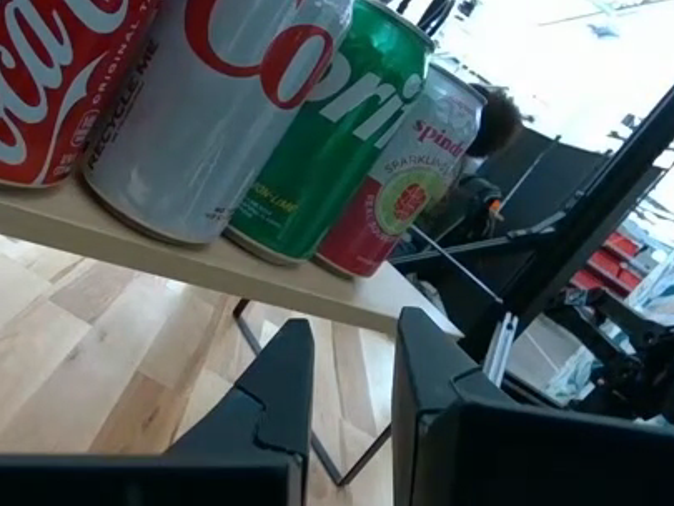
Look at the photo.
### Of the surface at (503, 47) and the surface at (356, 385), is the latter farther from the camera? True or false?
false

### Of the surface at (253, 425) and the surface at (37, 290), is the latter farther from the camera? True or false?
true

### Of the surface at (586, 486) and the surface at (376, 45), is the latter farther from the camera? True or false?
true

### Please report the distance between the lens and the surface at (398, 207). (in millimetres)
~306 millimeters

